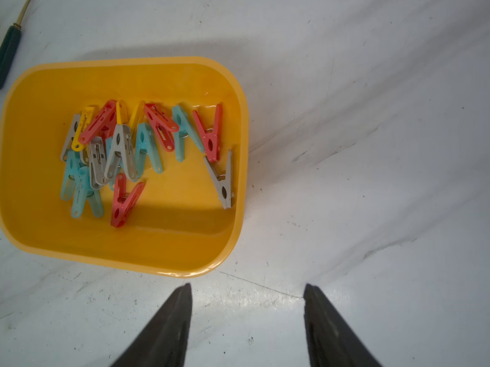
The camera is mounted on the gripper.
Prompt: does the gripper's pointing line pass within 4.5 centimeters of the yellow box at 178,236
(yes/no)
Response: no

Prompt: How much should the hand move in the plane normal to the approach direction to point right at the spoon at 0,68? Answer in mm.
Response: The in-plane displacement from the gripper axis to the spoon at 0,68 amounts to 333 millimeters to the left and 81 millimeters up.

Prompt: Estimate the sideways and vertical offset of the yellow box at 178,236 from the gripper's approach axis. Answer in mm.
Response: It's 79 millimeters to the left and 70 millimeters down.

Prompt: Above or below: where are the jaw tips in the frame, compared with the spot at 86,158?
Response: In the frame, the jaw tips are below the spot at 86,158.

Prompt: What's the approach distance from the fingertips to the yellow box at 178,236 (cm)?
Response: 11.8 centimeters or so.

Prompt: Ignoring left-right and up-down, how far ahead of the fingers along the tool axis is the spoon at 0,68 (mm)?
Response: About 247 millimeters.

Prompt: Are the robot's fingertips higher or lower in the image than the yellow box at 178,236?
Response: In the image, the robot's fingertips appear lower than the yellow box at 178,236.

